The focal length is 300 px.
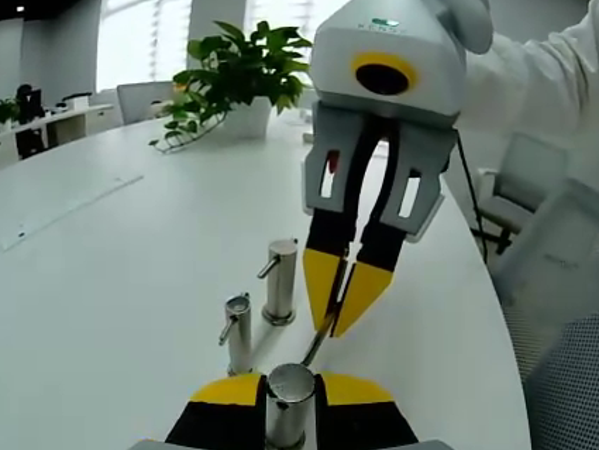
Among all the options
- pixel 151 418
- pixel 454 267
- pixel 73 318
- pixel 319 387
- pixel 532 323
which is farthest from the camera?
pixel 454 267

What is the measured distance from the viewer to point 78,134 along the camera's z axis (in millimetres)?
2577

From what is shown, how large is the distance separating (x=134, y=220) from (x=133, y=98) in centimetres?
145.9

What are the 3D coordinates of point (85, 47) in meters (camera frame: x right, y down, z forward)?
(-3.239, -2.838, 3.060)

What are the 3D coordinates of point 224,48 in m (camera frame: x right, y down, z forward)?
(-0.204, -0.505, 0.717)

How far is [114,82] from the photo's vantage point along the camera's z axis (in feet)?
10.35

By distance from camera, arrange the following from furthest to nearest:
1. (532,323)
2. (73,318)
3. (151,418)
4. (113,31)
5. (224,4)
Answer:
(113,31) > (224,4) > (532,323) > (73,318) > (151,418)

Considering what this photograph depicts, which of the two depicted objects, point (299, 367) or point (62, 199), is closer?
point (299, 367)

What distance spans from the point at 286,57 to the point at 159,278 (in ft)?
2.37

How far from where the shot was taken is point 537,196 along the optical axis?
1.42 meters

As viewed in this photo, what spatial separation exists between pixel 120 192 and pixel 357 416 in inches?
18.95

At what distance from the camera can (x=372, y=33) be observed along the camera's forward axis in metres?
0.09

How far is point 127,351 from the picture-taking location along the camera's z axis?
172mm

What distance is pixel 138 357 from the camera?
0.560 feet

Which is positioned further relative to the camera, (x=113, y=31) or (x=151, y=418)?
(x=113, y=31)

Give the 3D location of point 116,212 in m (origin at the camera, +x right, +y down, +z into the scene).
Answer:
(-0.256, -0.021, 0.359)

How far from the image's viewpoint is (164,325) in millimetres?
202

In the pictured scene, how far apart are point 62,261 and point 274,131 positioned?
2.766ft

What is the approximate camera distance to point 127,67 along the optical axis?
299.8 centimetres

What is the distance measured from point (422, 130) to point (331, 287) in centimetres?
9.8

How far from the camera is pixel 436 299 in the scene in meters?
0.27

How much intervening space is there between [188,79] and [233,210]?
54.8cm

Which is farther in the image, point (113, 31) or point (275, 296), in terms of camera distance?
point (113, 31)
